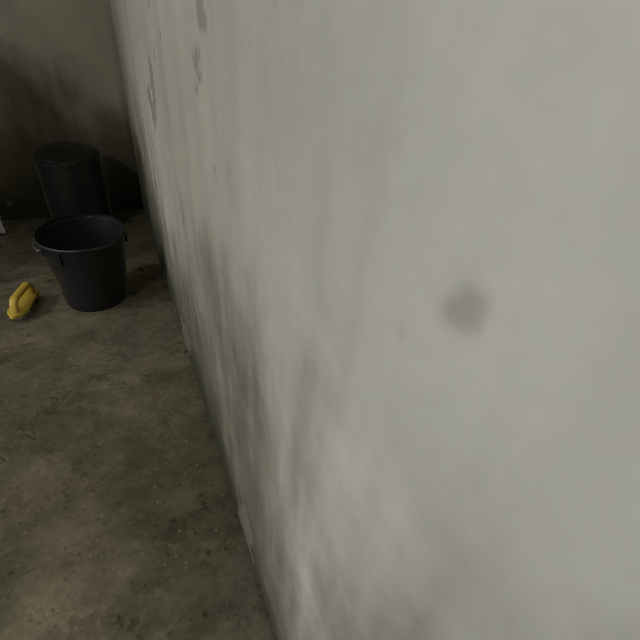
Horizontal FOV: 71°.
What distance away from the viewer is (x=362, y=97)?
9.03 inches

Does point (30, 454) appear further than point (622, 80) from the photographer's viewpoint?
Yes

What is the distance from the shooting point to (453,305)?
0.637ft

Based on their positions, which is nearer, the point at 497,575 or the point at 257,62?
the point at 497,575

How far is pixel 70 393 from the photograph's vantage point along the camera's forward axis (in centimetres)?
127.6

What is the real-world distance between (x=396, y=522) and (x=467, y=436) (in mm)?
114

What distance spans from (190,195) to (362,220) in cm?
63.2

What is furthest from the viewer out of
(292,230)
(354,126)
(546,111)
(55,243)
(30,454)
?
(55,243)

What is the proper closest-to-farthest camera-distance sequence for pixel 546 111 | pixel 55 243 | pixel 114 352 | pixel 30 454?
pixel 546 111, pixel 30 454, pixel 114 352, pixel 55 243

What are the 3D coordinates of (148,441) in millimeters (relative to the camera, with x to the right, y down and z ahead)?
(-451, 319, 1170)

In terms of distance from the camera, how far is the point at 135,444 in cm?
115.9

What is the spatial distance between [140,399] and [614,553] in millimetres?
1299

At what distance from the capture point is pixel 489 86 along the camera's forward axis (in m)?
0.155

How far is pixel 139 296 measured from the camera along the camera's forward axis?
5.490 feet

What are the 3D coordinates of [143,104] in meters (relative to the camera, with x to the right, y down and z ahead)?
(-0.509, -0.621, 1.283)

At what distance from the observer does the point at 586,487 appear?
0.149 m

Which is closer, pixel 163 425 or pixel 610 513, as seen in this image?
pixel 610 513

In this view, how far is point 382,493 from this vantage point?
0.296m

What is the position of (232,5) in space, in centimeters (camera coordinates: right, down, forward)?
(-7.7, -27.7, 39.2)

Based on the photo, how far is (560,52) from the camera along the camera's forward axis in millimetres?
129

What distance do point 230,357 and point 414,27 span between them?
611mm

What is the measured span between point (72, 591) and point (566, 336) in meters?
1.070

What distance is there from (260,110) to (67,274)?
4.362 ft
